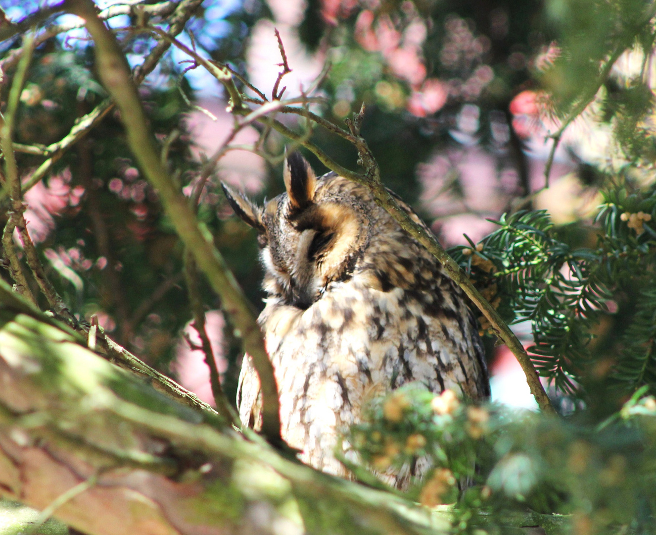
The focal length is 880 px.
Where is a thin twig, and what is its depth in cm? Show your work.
Pixel: (205, 339)
Endpoints: (185, 251), (230, 423)
Size in the image = sqrt((230 - 185)^2 + (423 - 251)^2) = 178 px
Real size ≈ 11.0 cm
Depth = focal length * real size / size in the image = 880 * 11.0 / 178 = 54.4 cm
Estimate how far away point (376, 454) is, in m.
0.551
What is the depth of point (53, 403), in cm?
52.2
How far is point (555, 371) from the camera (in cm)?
78.7
